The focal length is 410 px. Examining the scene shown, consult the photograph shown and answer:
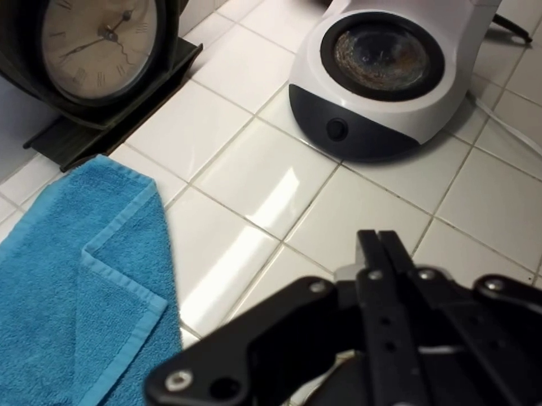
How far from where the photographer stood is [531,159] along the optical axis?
45.2 centimetres

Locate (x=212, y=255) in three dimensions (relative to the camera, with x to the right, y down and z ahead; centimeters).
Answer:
(-5.5, 4.9, 39.3)

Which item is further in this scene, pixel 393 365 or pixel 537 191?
pixel 537 191

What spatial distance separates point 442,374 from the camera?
0.09 meters

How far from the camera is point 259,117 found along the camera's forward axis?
0.48m

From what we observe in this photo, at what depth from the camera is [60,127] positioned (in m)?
0.43

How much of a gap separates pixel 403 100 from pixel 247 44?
22.6 cm

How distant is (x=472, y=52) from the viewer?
44.9 centimetres

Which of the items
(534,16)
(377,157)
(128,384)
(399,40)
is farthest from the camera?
(534,16)

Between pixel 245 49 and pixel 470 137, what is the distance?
0.973ft

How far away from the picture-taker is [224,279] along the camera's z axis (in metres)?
0.38

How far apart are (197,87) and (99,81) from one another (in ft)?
0.40

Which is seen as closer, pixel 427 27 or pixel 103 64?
pixel 103 64

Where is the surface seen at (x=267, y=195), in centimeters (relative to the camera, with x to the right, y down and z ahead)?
(-0.3, -0.7, 42.5)

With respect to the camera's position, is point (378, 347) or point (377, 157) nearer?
point (378, 347)

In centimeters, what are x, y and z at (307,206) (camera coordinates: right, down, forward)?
(3.7, 0.4, 41.9)

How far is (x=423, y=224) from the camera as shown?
409mm

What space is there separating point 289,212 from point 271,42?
0.25m

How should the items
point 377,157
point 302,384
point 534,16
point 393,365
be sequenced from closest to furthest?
1. point 393,365
2. point 302,384
3. point 377,157
4. point 534,16

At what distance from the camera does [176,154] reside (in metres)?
0.45

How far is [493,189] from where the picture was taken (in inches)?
16.94

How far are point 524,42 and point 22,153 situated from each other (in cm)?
63.3
